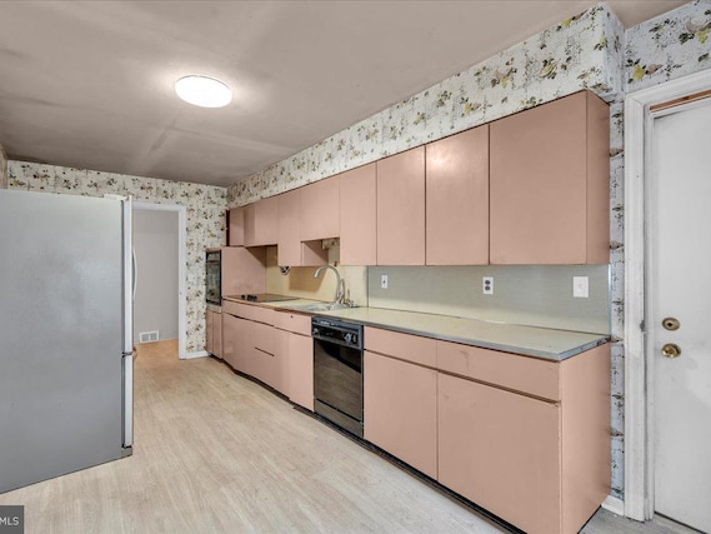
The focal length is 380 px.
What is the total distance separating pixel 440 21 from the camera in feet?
6.01

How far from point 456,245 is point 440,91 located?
101 centimetres

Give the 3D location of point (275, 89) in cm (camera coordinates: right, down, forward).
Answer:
(-53, -118, 247)

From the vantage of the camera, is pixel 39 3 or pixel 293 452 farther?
pixel 293 452

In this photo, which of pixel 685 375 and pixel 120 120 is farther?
pixel 120 120

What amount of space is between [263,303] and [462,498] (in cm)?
263

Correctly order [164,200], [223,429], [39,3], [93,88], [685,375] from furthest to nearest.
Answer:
[164,200], [223,429], [93,88], [685,375], [39,3]

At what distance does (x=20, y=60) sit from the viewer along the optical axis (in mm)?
2031

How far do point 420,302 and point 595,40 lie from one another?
1868 mm

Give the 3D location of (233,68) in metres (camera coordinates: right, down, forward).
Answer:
(-0.73, -1.17, 2.18)

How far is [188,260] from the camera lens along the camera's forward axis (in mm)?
5081

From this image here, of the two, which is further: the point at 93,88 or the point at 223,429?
the point at 223,429

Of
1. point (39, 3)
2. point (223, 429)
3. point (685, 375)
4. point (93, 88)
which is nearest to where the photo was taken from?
point (39, 3)

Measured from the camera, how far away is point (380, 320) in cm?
255

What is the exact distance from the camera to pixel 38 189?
408 centimetres

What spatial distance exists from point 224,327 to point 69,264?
8.24ft

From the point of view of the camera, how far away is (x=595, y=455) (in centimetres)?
189

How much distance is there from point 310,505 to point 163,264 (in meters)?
5.37

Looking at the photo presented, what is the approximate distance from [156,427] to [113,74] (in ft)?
8.34

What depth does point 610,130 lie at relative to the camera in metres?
2.01

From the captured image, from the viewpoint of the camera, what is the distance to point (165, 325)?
247 inches

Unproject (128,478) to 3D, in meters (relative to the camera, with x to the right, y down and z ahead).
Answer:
(-1.38, 1.28, 2.22)

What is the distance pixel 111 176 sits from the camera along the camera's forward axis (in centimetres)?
452
